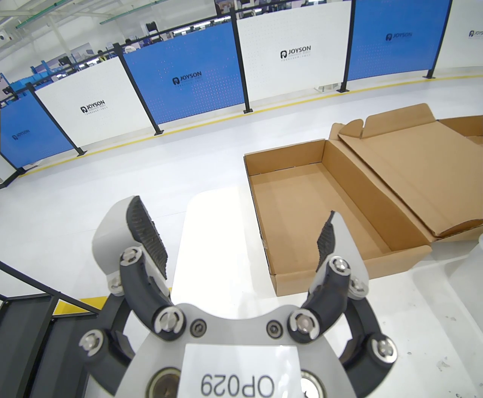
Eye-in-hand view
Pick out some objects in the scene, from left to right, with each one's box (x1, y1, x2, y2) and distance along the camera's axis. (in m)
white partition panel: [37, 58, 151, 146]; 2.547 m
blue partition panel: [125, 23, 244, 124]; 2.444 m
white partition panel: [238, 2, 351, 101]; 2.242 m
open cardboard box: [245, 109, 483, 295]; 0.428 m

